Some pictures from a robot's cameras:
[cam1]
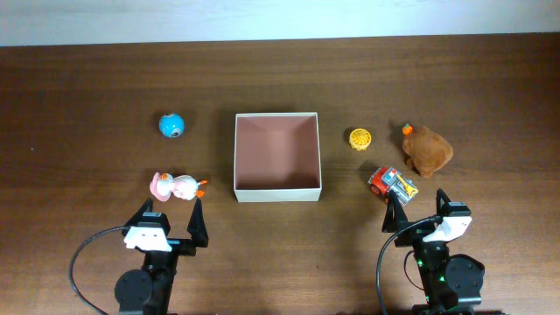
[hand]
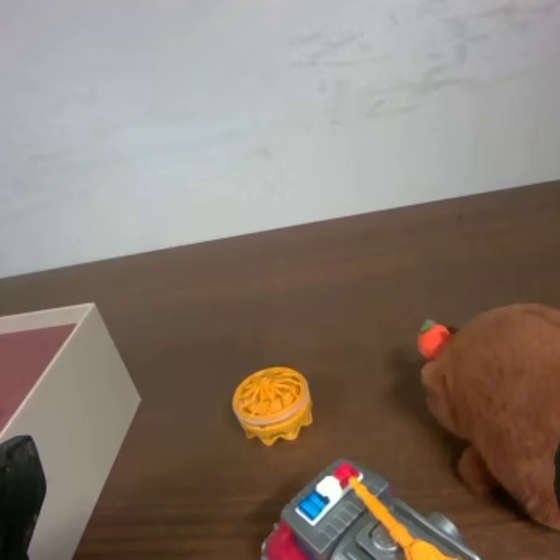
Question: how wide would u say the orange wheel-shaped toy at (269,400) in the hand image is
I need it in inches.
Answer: 1.9

